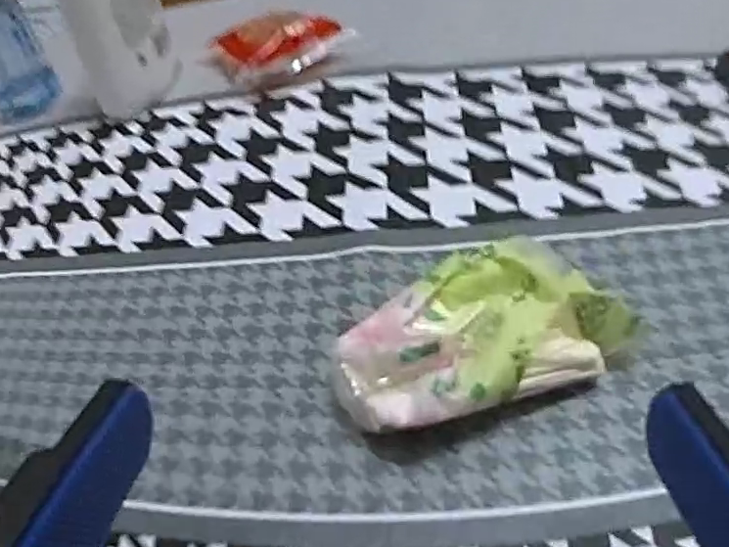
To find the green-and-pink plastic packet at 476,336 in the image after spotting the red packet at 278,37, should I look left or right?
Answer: Right
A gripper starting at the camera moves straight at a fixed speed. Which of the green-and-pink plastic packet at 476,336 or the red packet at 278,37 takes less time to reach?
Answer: The green-and-pink plastic packet
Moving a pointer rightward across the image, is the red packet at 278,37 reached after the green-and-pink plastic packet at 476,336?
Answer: No
